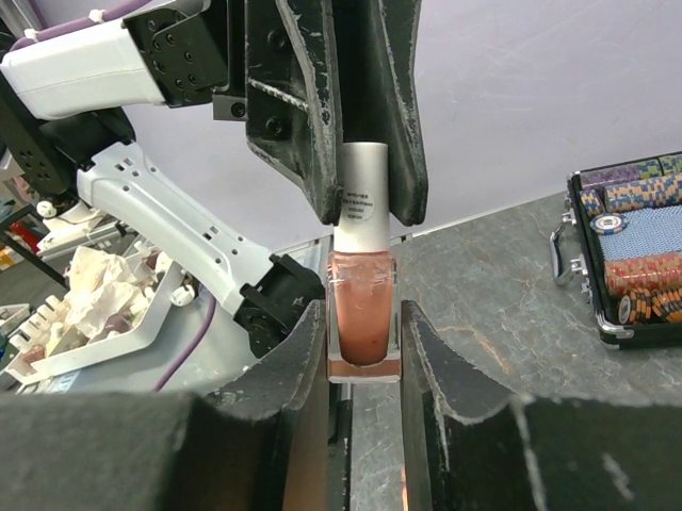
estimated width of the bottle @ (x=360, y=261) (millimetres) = 16
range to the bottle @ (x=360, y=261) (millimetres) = 122
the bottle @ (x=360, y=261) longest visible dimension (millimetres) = 60
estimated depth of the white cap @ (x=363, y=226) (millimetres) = 125
